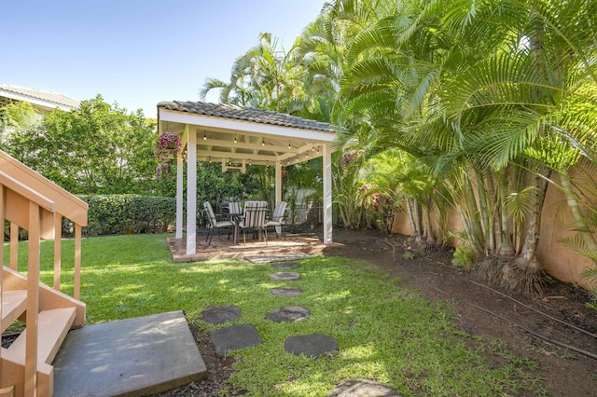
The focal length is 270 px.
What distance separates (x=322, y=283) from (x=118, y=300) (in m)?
2.80

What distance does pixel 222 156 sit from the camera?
9406mm

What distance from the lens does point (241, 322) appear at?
2863mm

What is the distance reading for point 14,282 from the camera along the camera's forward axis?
2393mm

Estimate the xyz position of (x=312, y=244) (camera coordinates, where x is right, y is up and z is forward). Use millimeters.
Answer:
(356, -1216, 7062)

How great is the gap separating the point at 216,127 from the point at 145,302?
3.66m

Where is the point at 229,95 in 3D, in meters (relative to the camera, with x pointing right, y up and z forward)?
(-3.30, 4.89, 12.73)

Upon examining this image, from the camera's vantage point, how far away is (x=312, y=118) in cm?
1073

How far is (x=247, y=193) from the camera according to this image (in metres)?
12.1

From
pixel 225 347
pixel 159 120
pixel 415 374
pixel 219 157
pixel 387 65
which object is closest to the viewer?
pixel 415 374

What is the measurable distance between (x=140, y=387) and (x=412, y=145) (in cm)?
476

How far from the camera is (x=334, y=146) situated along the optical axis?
7.16m

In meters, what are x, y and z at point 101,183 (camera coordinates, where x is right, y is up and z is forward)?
(-7.71, 0.60, 10.48)

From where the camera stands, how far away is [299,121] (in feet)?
23.2

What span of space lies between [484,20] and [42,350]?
5027 mm

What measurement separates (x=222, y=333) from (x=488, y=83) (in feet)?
12.0

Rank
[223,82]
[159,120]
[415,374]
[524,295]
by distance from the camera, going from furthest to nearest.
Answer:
[223,82] → [159,120] → [524,295] → [415,374]

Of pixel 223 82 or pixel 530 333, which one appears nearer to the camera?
pixel 530 333

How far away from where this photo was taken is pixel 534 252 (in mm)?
3615

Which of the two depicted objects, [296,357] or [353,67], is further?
[353,67]

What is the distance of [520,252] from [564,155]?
1.81 m

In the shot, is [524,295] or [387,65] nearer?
[524,295]

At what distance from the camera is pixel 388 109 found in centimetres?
472
